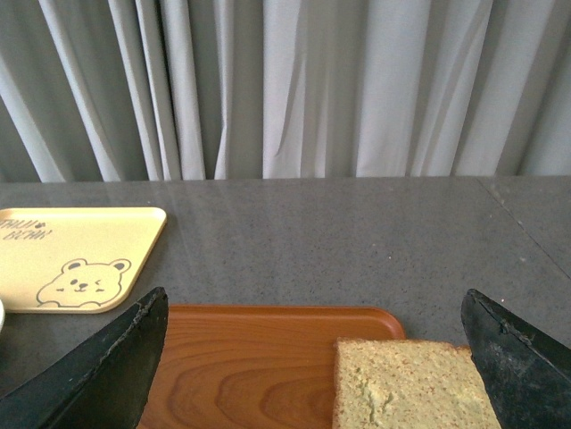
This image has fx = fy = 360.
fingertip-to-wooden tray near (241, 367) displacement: left 5.3 cm, down 23.9 cm, forward 15.8 cm
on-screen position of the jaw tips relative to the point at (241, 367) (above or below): above
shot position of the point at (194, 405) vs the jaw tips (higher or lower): lower
